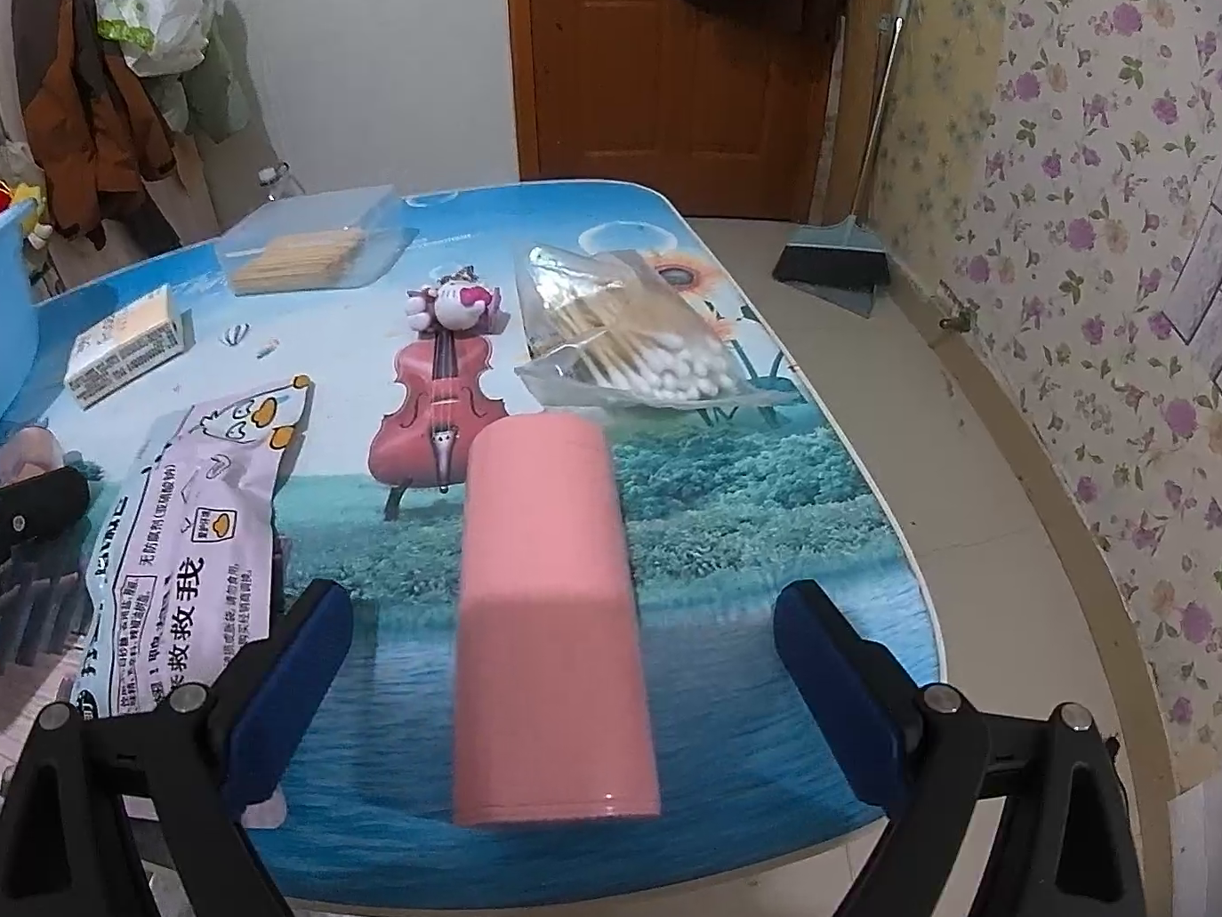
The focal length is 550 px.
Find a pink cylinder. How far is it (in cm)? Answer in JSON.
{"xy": [549, 719], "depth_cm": 7.6}
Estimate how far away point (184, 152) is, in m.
1.109
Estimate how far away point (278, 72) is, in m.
1.118
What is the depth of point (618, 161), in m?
1.405
